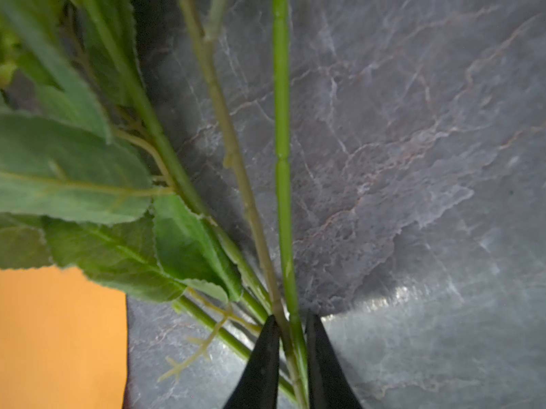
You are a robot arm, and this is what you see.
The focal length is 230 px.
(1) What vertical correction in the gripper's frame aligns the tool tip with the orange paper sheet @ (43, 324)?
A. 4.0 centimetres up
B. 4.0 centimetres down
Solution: B.
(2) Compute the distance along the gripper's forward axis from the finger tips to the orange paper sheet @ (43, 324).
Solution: 3.2 centimetres
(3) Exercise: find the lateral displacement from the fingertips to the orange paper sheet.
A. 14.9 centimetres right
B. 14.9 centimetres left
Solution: B.
